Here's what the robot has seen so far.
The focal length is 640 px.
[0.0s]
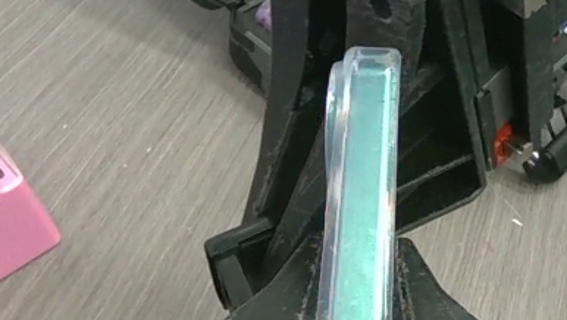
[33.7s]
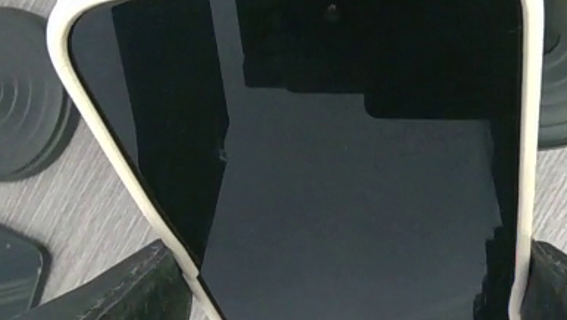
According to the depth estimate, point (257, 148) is 111 millimetres from the camera.
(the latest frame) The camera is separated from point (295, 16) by 92 millimetres.
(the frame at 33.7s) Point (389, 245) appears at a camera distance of 124 millimetres.
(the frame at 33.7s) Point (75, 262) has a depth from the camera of 419 millimetres.
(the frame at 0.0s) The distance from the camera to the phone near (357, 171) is 105 millimetres.
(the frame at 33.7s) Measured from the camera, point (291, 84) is 100 millimetres away.
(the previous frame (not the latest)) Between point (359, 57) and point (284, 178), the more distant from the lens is point (284, 178).
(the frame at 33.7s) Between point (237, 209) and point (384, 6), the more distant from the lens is point (237, 209).
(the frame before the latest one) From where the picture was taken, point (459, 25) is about 138 millimetres away.
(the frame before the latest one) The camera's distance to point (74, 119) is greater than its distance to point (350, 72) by 382 millimetres.
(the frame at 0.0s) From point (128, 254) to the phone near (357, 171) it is 350 millimetres.
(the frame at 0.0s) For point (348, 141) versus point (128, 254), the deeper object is point (128, 254).
